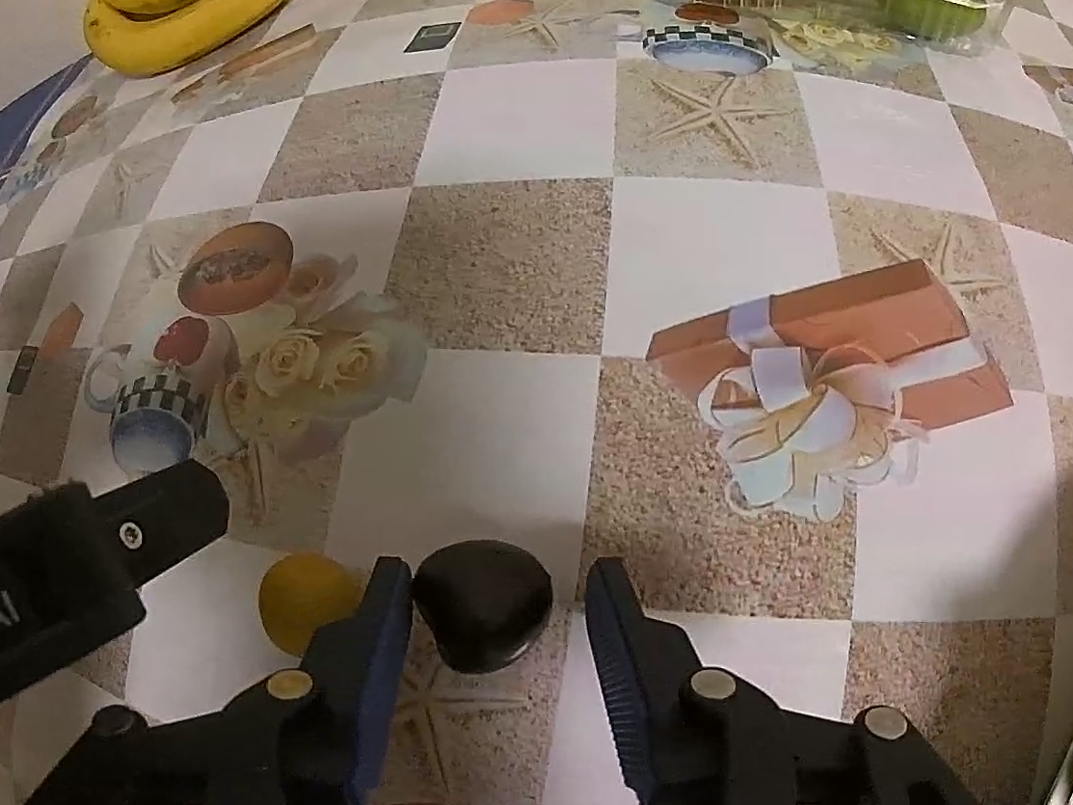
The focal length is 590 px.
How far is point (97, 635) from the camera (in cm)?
6.2
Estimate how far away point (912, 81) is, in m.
0.157
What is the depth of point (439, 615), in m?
0.117
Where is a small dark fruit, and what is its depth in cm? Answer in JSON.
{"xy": [485, 604], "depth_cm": 11.4}
